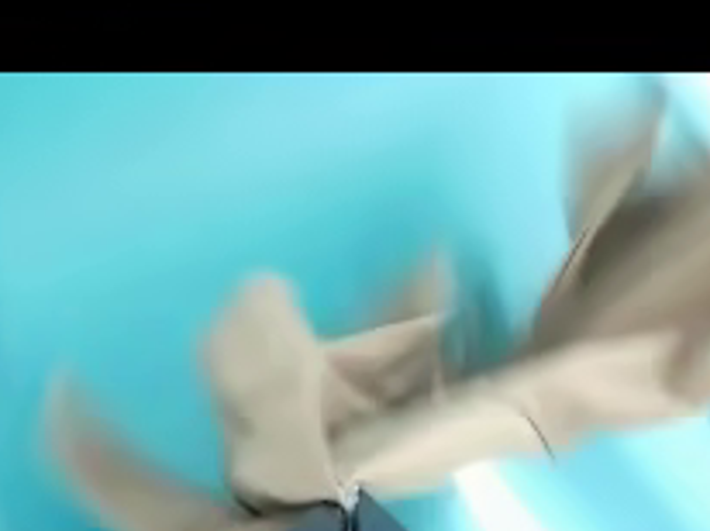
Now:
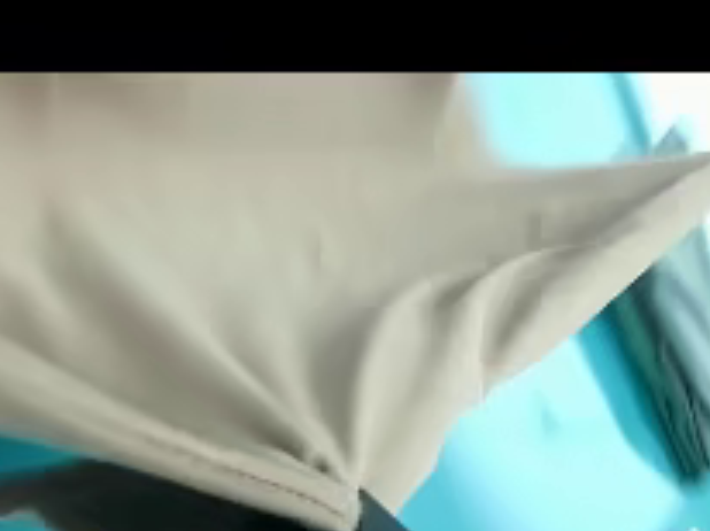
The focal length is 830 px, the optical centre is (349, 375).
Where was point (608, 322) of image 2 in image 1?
out of view
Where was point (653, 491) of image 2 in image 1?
out of view
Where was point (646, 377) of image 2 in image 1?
out of view
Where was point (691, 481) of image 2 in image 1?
out of view
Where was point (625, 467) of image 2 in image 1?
out of view
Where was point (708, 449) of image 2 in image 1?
out of view
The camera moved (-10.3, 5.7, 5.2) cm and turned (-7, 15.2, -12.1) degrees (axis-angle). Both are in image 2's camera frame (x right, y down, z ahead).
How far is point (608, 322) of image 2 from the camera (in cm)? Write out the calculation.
In image 1: out of view, so can't triangulate
Depth ~ 83.1 cm
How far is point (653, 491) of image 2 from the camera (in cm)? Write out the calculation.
In image 1: out of view, so can't triangulate
Depth ~ 79.2 cm
